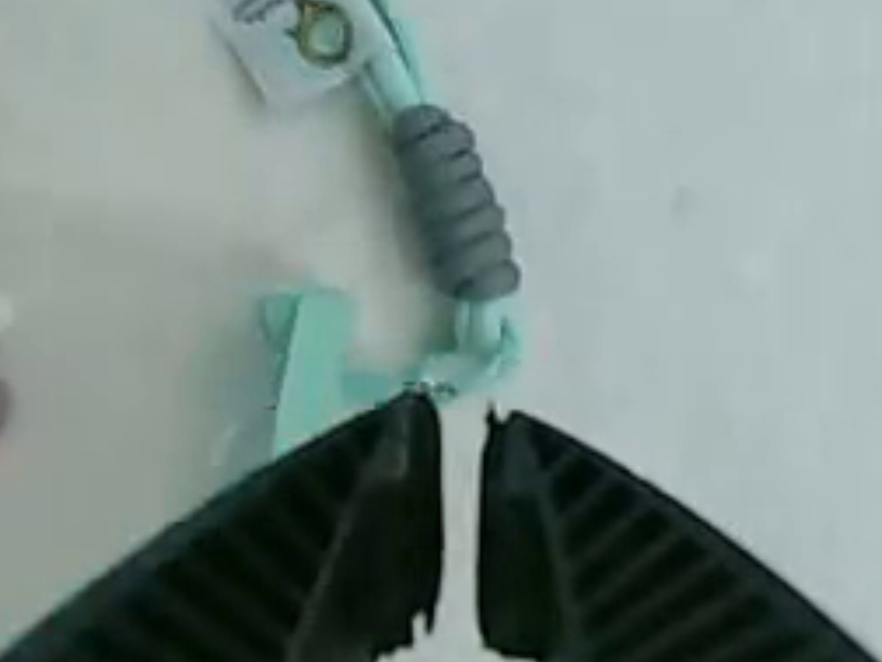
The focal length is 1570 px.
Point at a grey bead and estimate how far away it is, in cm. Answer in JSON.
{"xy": [456, 204], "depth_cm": 30.4}
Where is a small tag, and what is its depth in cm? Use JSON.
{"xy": [299, 12], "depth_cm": 31.2}
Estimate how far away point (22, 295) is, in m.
0.296
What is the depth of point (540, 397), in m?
0.306
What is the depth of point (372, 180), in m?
0.309
